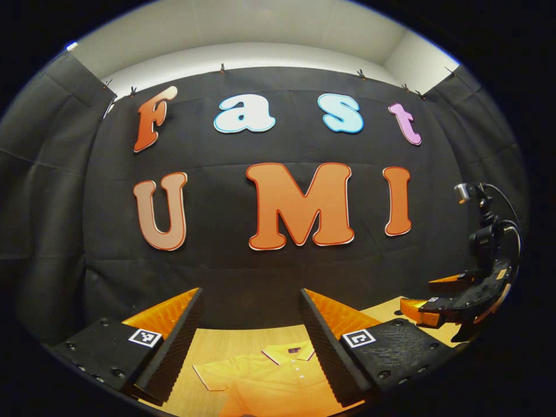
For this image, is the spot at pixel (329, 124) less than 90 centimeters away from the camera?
Yes
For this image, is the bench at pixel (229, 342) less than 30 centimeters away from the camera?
No
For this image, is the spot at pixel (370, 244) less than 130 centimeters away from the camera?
Yes
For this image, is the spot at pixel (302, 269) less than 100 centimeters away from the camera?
Yes
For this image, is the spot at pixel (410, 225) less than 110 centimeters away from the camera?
Yes
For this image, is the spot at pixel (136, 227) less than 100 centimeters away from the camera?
Yes
